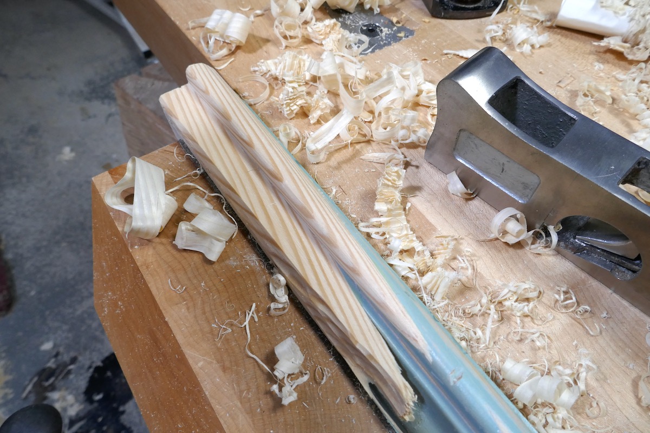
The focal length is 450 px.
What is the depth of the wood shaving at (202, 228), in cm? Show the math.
Endpoints: (183, 203), (233, 235)
Physical span ≈ 2.6 cm
Apparent span = √((233 − 183)² + (235 − 203)²) = 59 px
Distance from the camera = focal length × physical span ÷ apparent span = 450 × 2.6 ÷ 59 = 19.8 cm
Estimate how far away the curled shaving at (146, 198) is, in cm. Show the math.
Endpoints: (164, 173), (124, 230)
Physical span ≈ 3.2 cm
Apparent span = √((164 − 124)² + (230 − 173)²) = 70 px
Distance from the camera = focal length × physical span ÷ apparent span = 450 × 3.2 ÷ 70 = 20.6 cm
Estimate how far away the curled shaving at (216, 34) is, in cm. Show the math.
Endpoints: (203, 48), (251, 19)
Physical span ≈ 3.4 cm
Apparent span = √((251 − 203)² + (48 − 19)²) = 56 px
Distance from the camera = focal length × physical span ÷ apparent span = 450 × 3.4 ÷ 56 = 27.3 cm
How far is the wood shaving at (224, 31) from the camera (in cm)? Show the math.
Endpoints: (203, 49), (251, 19)
Physical span ≈ 3.4 cm
Apparent span = √((251 − 203)² + (49 − 19)²) = 57 px
Distance from the camera = focal length × physical span ÷ apparent span = 450 × 3.4 ÷ 57 = 26.8 cm
